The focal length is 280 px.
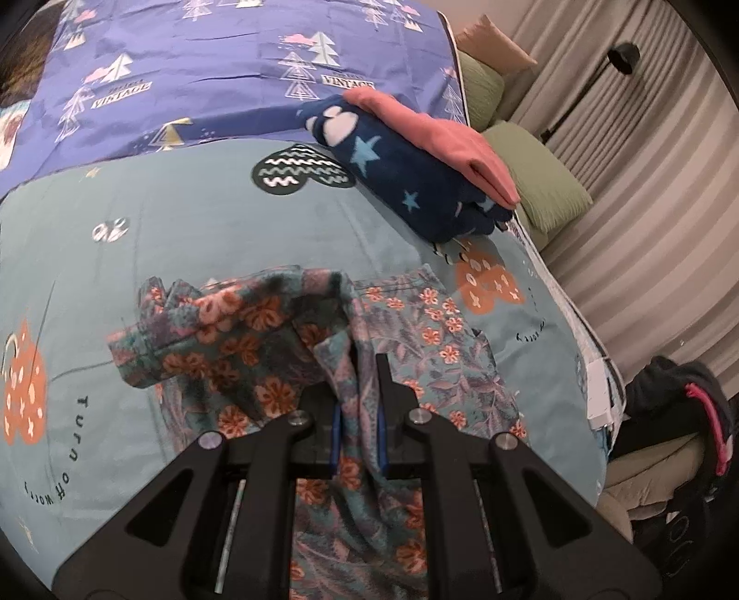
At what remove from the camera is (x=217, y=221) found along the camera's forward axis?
257 millimetres

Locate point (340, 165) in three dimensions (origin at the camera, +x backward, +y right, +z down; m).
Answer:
(-0.395, -0.024, -0.188)

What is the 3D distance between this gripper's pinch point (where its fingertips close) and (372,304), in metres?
0.131

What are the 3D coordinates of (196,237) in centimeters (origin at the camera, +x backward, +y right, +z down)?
(-23.7, -15.3, -5.2)

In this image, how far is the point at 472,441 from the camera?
69 millimetres

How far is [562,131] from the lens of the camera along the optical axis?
0.885 m

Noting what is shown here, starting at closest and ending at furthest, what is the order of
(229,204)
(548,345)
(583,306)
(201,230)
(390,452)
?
(390,452) < (201,230) < (229,204) < (548,345) < (583,306)

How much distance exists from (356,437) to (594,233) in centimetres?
133.9

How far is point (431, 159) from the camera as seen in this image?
29.0cm

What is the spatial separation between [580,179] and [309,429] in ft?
4.518

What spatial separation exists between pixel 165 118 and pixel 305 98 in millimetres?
326

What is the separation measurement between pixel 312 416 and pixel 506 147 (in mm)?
1292

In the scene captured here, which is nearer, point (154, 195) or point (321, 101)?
point (154, 195)

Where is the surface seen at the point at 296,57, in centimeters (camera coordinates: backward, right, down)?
(-54.9, -16.0, -62.1)

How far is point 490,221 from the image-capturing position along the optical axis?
15.54 inches

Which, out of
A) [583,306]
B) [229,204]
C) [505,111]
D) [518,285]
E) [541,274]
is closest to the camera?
[229,204]

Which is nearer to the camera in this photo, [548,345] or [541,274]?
[548,345]

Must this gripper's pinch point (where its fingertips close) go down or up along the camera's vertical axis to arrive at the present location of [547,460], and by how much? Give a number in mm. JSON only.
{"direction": "down", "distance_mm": 160}

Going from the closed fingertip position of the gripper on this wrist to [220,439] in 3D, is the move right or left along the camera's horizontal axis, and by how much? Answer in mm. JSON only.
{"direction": "left", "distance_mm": 38}

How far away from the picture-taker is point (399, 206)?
33.5 cm

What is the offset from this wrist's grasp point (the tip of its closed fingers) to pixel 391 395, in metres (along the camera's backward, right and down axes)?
(0.041, 0.012, 0.000)

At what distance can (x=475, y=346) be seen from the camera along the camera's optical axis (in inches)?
10.00

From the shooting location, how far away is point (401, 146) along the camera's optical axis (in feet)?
1.027

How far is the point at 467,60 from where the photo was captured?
846mm

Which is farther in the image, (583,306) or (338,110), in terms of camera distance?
(583,306)

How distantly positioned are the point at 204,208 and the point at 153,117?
380 millimetres

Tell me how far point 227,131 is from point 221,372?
51.8cm
